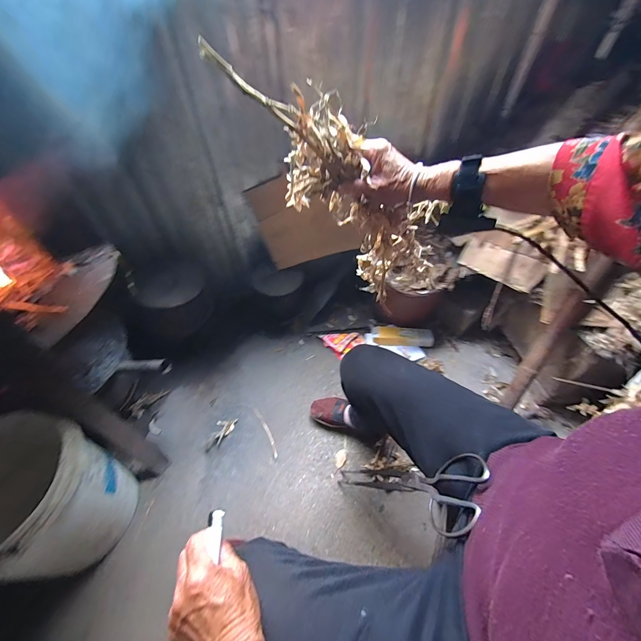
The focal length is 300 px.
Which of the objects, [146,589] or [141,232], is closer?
[146,589]

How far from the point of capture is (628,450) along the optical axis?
0.214 metres

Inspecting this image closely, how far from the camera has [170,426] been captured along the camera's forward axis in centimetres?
92.8

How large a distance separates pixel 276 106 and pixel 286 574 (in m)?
0.548

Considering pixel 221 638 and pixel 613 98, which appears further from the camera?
pixel 613 98

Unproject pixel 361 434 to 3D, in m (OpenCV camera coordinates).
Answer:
(0.116, 0.324, 0.850)

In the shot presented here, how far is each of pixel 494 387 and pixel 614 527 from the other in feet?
2.930

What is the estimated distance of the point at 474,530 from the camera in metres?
0.349

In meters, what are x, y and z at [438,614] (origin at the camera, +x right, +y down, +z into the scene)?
(0.127, 0.315, 0.319)

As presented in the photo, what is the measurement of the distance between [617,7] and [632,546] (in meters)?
1.153

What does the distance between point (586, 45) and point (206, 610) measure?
1428 mm

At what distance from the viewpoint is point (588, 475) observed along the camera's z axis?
227 millimetres

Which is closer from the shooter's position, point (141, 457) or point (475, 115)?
point (141, 457)

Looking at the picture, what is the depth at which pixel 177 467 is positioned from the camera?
2.805 feet

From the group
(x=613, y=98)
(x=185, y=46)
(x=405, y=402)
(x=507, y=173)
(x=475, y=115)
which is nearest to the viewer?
(x=507, y=173)

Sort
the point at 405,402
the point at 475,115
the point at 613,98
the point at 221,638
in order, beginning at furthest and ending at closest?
the point at 475,115 > the point at 613,98 > the point at 405,402 > the point at 221,638

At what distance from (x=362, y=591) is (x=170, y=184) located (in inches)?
40.57

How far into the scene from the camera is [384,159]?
399 millimetres

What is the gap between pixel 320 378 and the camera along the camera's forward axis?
1.036m

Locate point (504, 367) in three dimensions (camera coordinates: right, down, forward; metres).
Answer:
(0.646, 0.164, 1.045)

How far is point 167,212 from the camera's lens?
935 millimetres

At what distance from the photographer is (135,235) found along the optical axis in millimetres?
931

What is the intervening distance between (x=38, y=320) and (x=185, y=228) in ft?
1.811
